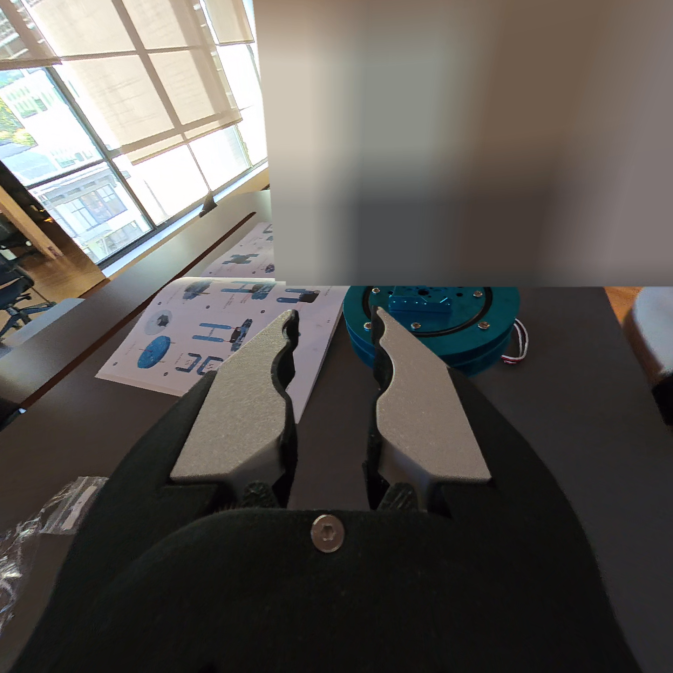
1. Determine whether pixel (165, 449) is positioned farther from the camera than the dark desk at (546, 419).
nope
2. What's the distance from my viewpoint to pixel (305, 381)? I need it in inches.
10.4 in
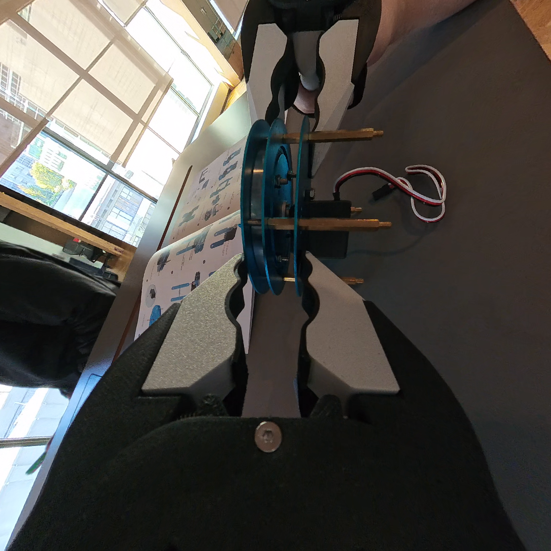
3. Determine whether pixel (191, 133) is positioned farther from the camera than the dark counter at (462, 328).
yep
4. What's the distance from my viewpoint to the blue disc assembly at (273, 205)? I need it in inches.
5.1 in
